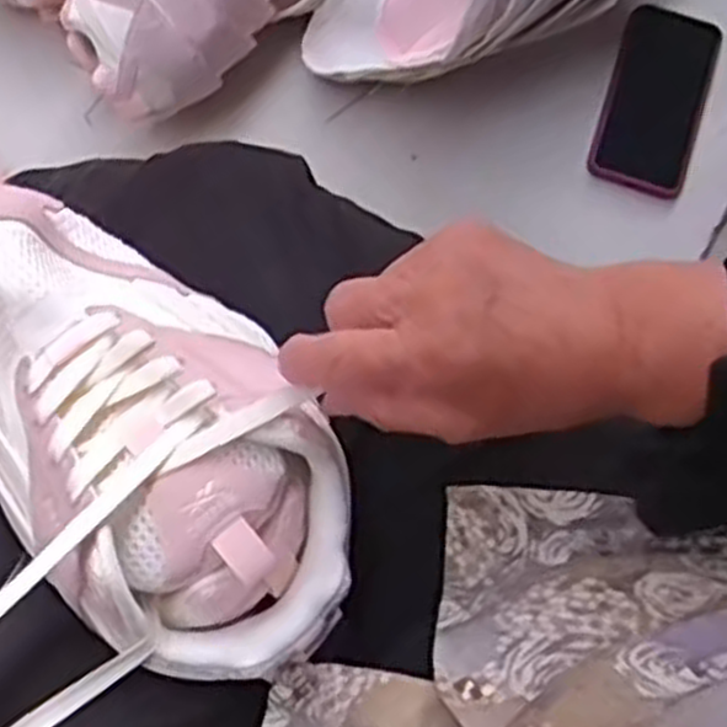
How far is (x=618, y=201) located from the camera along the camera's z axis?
0.853 metres

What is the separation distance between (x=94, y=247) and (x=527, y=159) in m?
0.509

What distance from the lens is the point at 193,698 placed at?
38.6 cm

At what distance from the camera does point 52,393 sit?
371 millimetres

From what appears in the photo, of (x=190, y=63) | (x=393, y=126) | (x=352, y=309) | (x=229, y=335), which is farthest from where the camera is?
(x=393, y=126)

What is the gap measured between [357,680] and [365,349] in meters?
0.115

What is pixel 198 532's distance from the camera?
0.366m

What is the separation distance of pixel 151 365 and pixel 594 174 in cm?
57.5

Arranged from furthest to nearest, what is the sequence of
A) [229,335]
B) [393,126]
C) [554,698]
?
[393,126] → [229,335] → [554,698]

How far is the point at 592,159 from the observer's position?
85.3 cm

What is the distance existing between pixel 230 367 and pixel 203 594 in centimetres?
8.9

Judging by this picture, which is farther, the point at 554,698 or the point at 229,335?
the point at 229,335

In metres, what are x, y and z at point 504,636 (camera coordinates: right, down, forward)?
(0.046, 0.090, 0.336)

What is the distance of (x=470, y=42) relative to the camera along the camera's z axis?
2.415 ft

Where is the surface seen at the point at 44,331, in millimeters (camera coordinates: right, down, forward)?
(-126, -13, 376)

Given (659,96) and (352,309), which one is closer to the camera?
(352,309)

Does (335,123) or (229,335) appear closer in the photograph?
(229,335)

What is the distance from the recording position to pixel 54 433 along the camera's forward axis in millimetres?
367

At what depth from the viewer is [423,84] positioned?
81.1 cm

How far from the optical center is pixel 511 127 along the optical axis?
2.729 ft

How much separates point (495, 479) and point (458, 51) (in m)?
0.433

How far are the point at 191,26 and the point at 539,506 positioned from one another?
481 mm

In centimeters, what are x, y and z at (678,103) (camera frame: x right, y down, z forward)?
(26.8, -22.3, 85.0)
